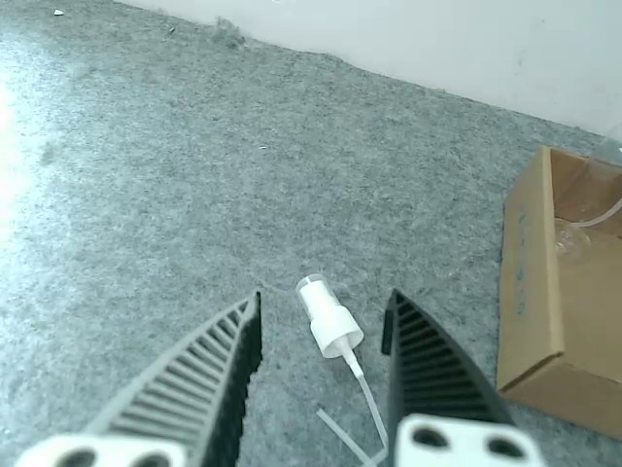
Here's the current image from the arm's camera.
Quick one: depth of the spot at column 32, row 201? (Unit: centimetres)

about 28.8 cm

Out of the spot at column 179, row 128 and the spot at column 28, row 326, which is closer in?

the spot at column 28, row 326

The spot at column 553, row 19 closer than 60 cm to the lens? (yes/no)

yes

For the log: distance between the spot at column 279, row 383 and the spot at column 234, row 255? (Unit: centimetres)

about 9.0 cm

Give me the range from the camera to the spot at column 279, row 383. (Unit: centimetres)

about 24.6 cm

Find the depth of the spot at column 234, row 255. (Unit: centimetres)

about 29.4 cm

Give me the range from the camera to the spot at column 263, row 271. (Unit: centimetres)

about 29.1 cm

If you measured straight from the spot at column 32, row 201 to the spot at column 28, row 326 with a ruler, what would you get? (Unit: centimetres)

about 8.6 cm

